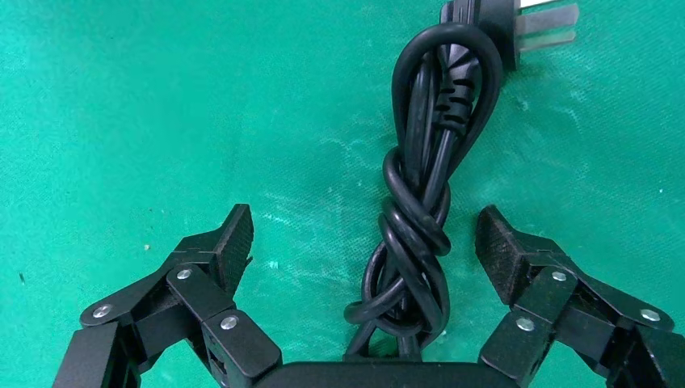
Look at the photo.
The range from the camera to the surface at (624, 156) is 15 cm.
Of the surface at (116, 321) and the surface at (270, 53), the one with the larger depth is the surface at (270, 53).
Between the surface at (283, 35) and the surface at (436, 34), the one closer to the camera is the surface at (436, 34).
